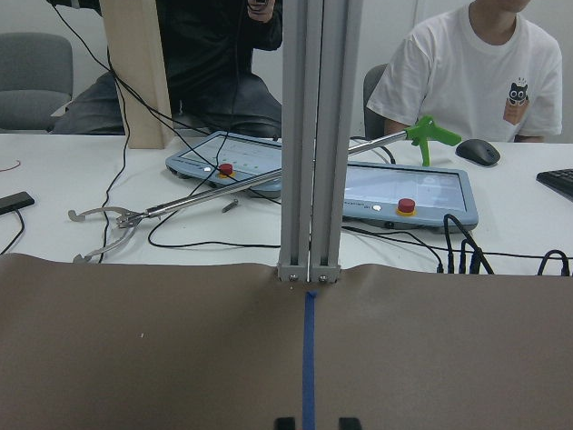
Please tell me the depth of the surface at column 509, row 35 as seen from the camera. ~46.3 inches
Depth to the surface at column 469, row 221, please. ~29.0 inches
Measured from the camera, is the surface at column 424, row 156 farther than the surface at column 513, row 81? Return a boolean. false
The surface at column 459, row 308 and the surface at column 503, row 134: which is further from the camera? the surface at column 503, row 134
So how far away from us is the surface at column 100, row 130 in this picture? ~47.7 inches
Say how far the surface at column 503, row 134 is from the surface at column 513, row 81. ~5.9 inches
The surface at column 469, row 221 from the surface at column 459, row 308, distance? ~13.4 inches
